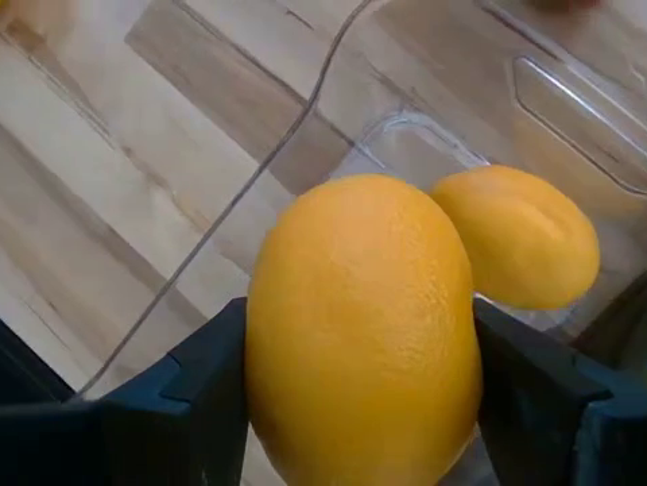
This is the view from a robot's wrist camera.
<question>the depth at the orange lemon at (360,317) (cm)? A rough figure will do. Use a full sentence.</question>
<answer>Seen from the camera, the orange lemon at (360,317) lies at a depth of 8 centimeters.</answer>
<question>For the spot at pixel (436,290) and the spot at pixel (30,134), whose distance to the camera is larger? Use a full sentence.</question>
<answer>Given the spot at pixel (436,290) and the spot at pixel (30,134), the farther one from the lens is the spot at pixel (30,134).</answer>
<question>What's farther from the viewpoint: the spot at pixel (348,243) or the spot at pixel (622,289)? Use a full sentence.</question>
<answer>In this photo, of the spot at pixel (348,243) and the spot at pixel (622,289), the more distant one is the spot at pixel (622,289).</answer>
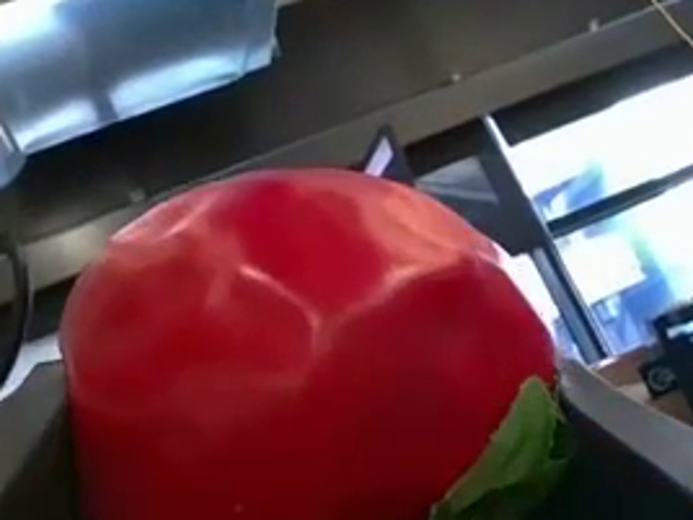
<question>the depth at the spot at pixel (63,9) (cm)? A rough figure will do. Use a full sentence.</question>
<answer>Seen from the camera, the spot at pixel (63,9) lies at a depth of 280 centimeters.</answer>
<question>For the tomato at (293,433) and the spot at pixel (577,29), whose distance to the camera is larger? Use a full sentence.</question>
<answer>Given the tomato at (293,433) and the spot at pixel (577,29), the farther one from the lens is the spot at pixel (577,29).</answer>
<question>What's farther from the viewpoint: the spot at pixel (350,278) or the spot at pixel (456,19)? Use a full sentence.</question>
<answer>In this photo, of the spot at pixel (350,278) and the spot at pixel (456,19), the more distant one is the spot at pixel (456,19).</answer>
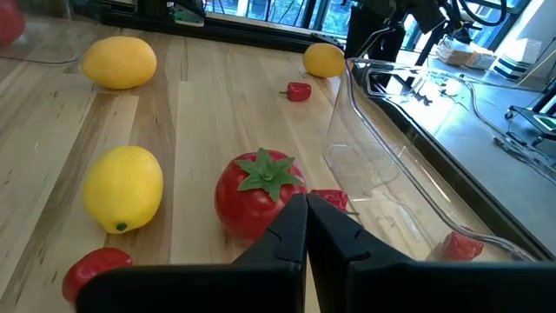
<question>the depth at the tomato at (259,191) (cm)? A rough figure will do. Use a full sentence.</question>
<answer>Seen from the camera, the tomato at (259,191) lies at a depth of 19 centimeters.</answer>
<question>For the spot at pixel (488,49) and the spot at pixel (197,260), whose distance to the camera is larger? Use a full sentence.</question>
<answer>Given the spot at pixel (488,49) and the spot at pixel (197,260), the farther one from the lens is the spot at pixel (488,49).</answer>
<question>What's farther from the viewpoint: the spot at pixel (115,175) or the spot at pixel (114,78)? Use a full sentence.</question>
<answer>In this photo, of the spot at pixel (115,175) and the spot at pixel (114,78), the more distant one is the spot at pixel (114,78).</answer>
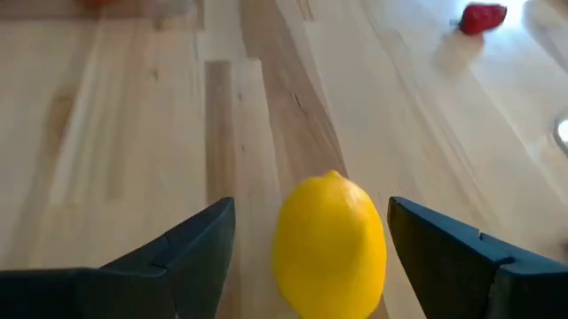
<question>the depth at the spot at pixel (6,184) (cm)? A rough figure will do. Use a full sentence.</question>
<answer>Seen from the camera, the spot at pixel (6,184) lies at a depth of 16 centimeters.</answer>
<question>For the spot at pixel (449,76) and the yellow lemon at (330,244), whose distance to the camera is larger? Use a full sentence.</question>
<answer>Given the spot at pixel (449,76) and the yellow lemon at (330,244), the farther one from the lens is the spot at pixel (449,76).</answer>
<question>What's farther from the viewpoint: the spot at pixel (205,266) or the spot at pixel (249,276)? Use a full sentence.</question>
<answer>In this photo, of the spot at pixel (205,266) and the spot at pixel (249,276), the more distant one is the spot at pixel (249,276).</answer>
